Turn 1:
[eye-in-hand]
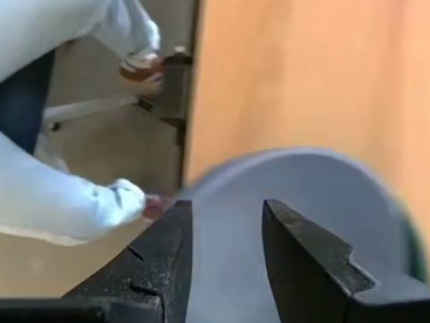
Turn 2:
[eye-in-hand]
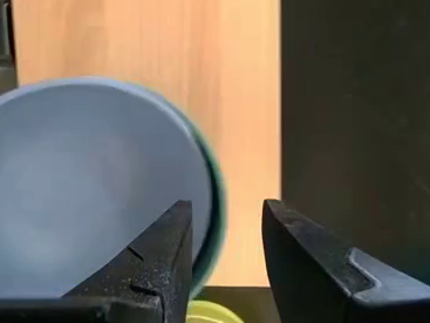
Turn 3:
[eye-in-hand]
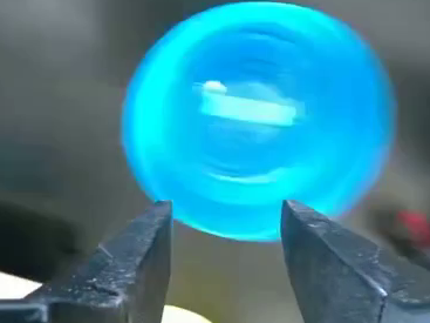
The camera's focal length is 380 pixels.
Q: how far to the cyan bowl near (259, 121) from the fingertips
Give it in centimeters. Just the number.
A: 11.7
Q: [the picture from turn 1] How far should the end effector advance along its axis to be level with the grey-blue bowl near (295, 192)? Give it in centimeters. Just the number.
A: 7.3
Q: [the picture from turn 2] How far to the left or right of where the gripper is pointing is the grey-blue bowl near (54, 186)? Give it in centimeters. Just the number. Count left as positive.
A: 9.1
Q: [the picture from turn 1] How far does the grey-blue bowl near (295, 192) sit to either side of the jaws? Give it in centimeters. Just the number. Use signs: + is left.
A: -3.5
